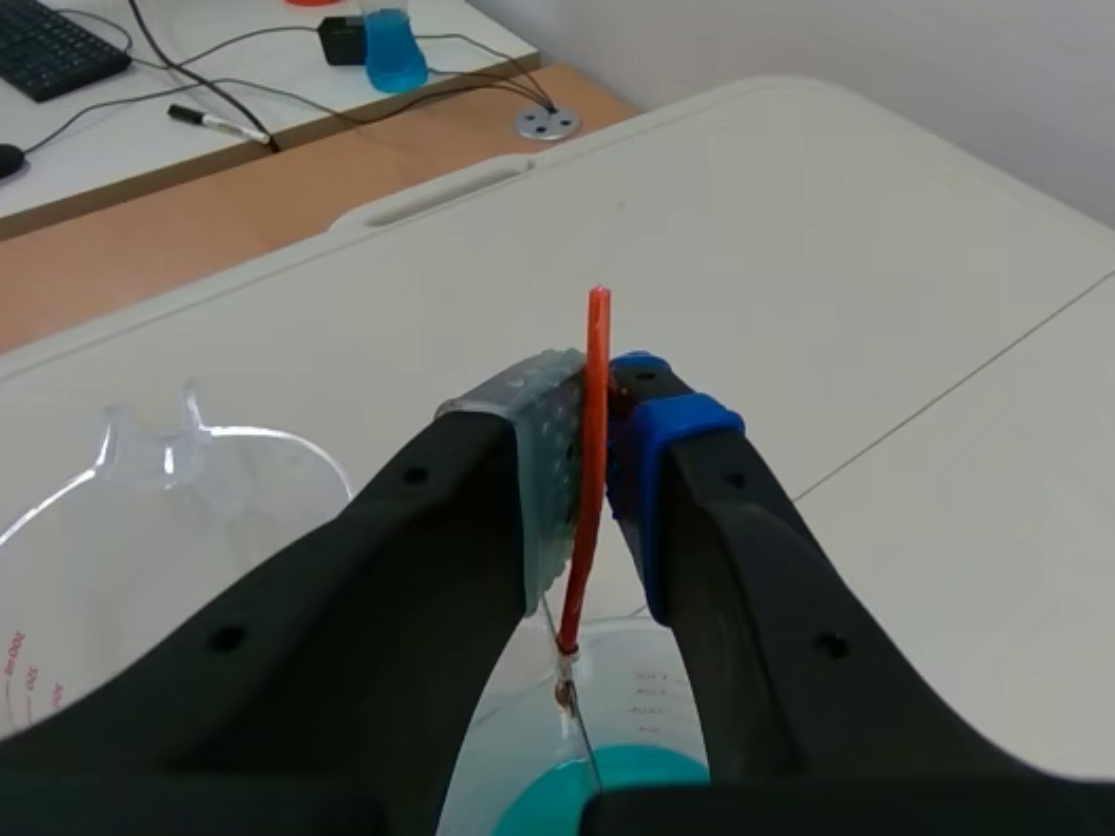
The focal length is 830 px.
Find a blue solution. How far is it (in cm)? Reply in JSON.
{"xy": [398, 66], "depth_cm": 95.1}
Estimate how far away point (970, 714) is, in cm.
27.2
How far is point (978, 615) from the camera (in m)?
0.30
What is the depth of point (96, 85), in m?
0.95
